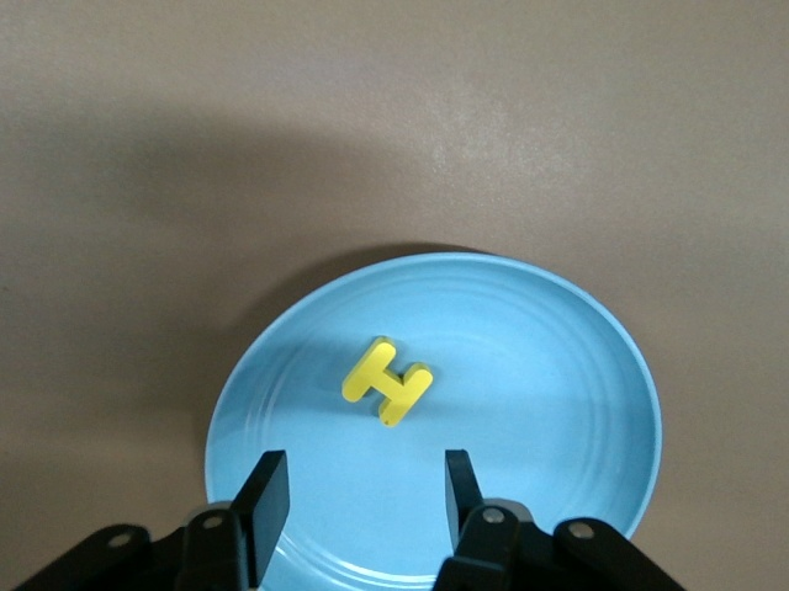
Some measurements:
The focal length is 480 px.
### If the gripper were to line up with the blue plate located at <592, 406>, would it shift left or right?
Right

### fingertips to the blue plate located at <592, 406>, forward component along the approach axis only?
5.5 centimeters

